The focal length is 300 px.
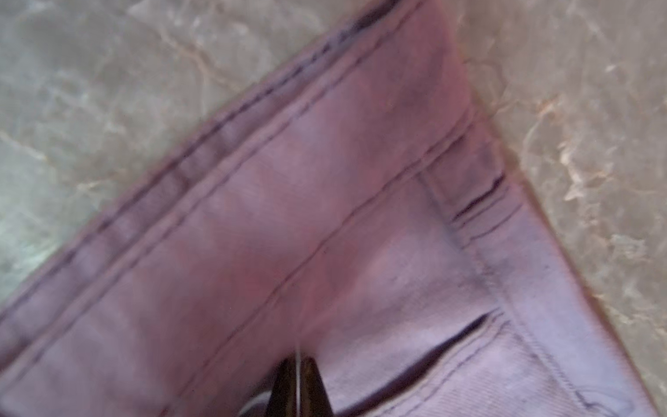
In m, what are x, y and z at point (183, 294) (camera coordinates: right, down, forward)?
(-0.044, 0.024, 0.083)

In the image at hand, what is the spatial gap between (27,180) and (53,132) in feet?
0.04

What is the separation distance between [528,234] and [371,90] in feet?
0.25

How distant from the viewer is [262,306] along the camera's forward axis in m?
0.09

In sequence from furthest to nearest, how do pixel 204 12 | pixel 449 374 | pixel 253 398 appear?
1. pixel 449 374
2. pixel 253 398
3. pixel 204 12

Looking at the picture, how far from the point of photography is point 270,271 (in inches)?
3.53

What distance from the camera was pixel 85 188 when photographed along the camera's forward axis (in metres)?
0.07

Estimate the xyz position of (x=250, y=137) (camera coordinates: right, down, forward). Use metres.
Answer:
(-0.024, -0.019, 0.081)

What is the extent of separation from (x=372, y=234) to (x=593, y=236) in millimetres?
92

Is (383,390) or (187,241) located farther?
(383,390)

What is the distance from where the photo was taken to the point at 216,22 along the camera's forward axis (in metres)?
0.07

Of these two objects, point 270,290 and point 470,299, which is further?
point 470,299

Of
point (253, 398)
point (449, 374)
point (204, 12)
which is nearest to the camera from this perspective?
point (204, 12)

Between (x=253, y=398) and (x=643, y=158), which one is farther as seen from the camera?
(x=643, y=158)

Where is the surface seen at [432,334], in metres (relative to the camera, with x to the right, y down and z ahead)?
(0.035, 0.043, 0.113)

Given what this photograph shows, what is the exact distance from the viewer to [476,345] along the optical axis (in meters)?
0.12

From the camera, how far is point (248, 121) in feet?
0.26

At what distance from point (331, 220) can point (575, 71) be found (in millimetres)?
97

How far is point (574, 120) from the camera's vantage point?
0.377ft

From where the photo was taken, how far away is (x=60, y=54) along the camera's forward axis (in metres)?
0.07

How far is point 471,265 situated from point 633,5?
0.324 ft

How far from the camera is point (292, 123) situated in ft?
0.28

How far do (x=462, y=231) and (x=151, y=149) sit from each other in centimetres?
10.2
